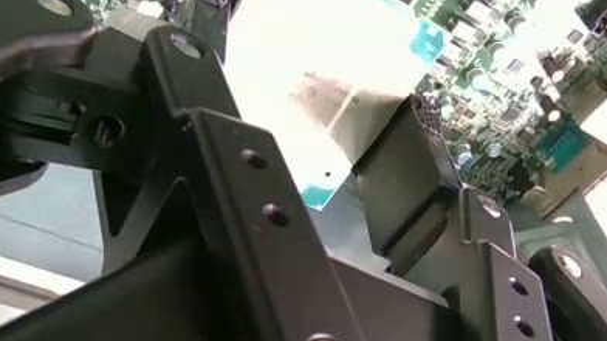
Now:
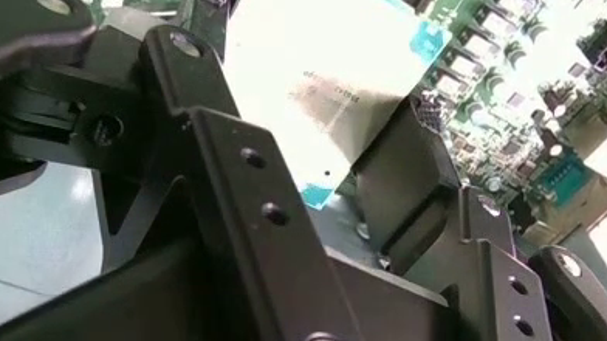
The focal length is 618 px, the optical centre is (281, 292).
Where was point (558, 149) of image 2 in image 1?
[556, 115]
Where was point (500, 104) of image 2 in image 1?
[501, 70]
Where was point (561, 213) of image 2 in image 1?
[558, 178]
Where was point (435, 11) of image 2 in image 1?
out of view
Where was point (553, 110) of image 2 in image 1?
[552, 76]
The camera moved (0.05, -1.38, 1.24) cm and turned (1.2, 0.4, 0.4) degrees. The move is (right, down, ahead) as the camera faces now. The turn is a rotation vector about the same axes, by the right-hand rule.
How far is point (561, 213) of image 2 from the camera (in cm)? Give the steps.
Same point in image 1: (558, 178)
Lens distortion: small
Without the rotation = (558, 178) rotated by (-1.2, -0.4, -0.4) degrees = (551, 190)
Parallax in y = 190 - 213 = -23 px
Pixels from centre = 190 - 292 = -102 px
Depth = (focal length · move down - pixels from centre · move ahead) / parallax = (618 · (-1.38) - (-102) · 1.24) / (-23) = (-852.84 - (-126.48)) / (-23) = -726.36 / (-23) = 31.6 cm
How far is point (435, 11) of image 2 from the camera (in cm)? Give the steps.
Same point in image 1: out of view, so can't triangulate
Estimated depth ≈ 25.3 cm
